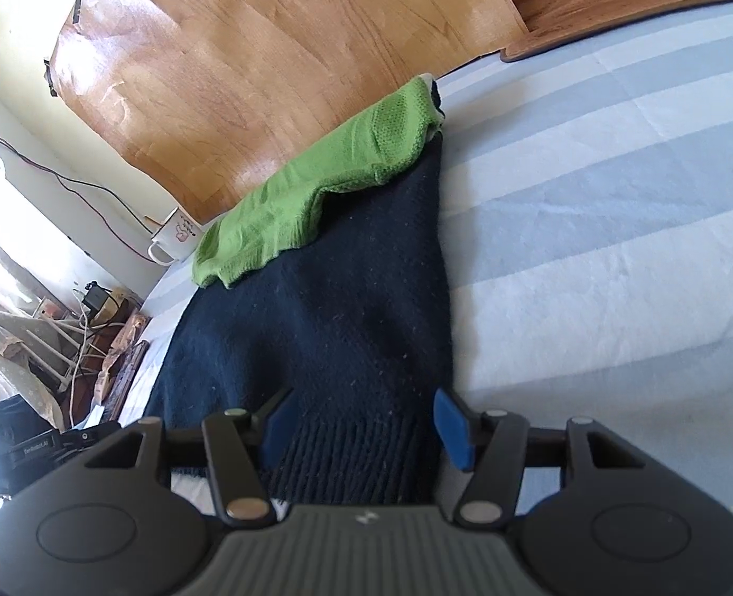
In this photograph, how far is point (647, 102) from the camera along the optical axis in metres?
0.20

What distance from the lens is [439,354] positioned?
0.18 metres

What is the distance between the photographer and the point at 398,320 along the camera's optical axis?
0.684ft

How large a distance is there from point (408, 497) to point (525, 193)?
18.7 cm

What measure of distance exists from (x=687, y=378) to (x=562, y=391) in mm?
53

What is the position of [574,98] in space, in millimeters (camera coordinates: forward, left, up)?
(255, -165, 162)

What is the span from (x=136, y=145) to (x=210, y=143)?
0.17 m

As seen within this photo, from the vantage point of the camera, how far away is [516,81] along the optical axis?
0.33 metres

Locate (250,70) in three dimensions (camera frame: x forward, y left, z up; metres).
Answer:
(0.504, 0.176, 0.343)

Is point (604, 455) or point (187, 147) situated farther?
point (187, 147)

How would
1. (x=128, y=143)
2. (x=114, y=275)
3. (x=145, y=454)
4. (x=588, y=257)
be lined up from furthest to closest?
(x=114, y=275), (x=128, y=143), (x=588, y=257), (x=145, y=454)

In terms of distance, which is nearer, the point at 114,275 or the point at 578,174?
the point at 578,174

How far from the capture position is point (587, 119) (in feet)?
0.75

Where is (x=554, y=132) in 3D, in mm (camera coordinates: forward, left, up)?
(243, -134, 121)

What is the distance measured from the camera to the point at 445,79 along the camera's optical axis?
44.9 cm

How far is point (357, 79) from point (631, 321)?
19.47 inches

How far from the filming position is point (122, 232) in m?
0.83

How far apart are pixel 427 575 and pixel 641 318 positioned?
0.470ft

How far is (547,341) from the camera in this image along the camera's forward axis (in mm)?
159

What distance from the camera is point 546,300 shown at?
17.2 centimetres

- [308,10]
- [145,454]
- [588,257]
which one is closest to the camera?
[145,454]

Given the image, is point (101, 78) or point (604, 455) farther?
point (101, 78)

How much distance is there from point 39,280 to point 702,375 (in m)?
1.30
